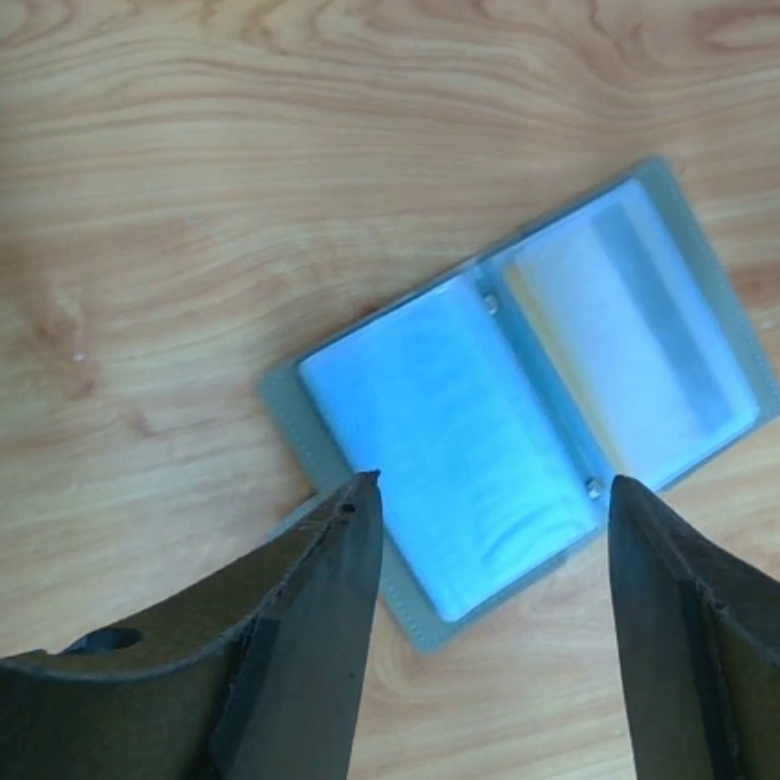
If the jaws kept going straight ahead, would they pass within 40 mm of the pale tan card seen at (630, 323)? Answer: no
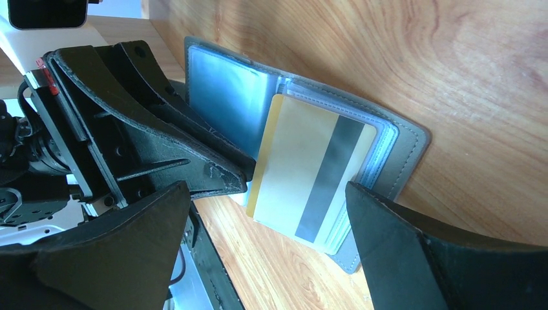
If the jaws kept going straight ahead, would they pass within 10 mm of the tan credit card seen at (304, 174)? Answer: no
